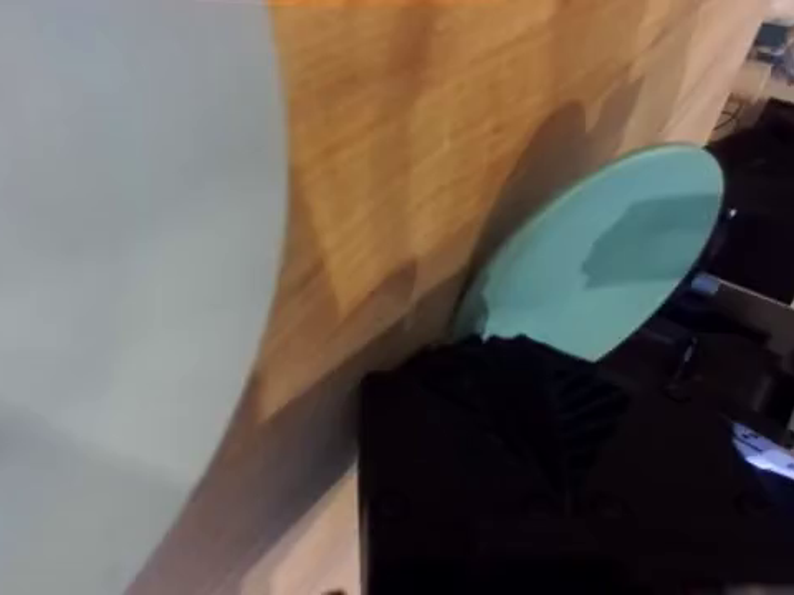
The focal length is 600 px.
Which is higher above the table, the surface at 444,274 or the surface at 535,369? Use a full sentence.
Of the surface at 444,274 and the surface at 535,369, the surface at 535,369 is higher.
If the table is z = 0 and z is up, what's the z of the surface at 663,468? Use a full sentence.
Relative to the table, the height of the surface at 663,468 is 6.6 cm.
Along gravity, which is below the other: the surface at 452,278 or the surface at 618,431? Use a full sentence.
Of the surface at 452,278 and the surface at 618,431, the surface at 452,278 is lower.
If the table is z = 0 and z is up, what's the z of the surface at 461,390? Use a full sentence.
Relative to the table, the height of the surface at 461,390 is 2.7 cm.
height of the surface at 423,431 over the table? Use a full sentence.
Measured up from the table, the surface at 423,431 is at 2.7 cm.
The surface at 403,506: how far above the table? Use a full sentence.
The surface at 403,506 is 3.3 cm above the table.
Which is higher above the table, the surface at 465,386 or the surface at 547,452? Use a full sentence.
The one that's higher is the surface at 547,452.
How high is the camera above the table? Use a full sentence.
The lens's height over the table is 5.5 cm.
